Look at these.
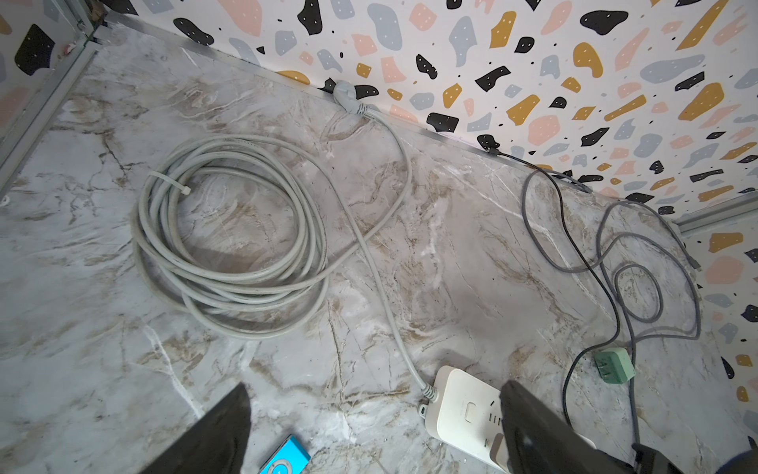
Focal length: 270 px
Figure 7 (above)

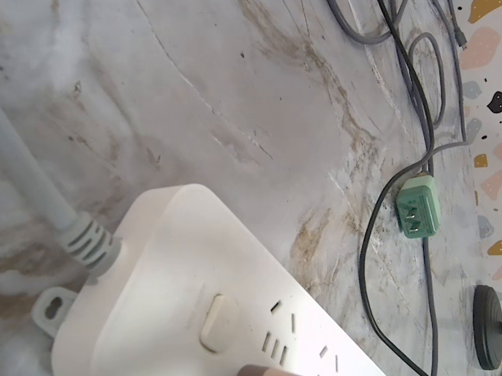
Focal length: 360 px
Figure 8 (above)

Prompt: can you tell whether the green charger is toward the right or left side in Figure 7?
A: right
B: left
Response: A: right

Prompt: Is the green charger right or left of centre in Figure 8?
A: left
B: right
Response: B: right

